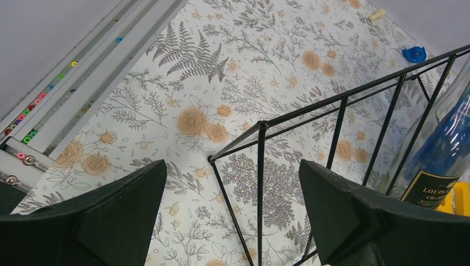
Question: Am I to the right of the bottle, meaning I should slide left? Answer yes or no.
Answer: No

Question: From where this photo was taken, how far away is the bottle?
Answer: 32 centimeters

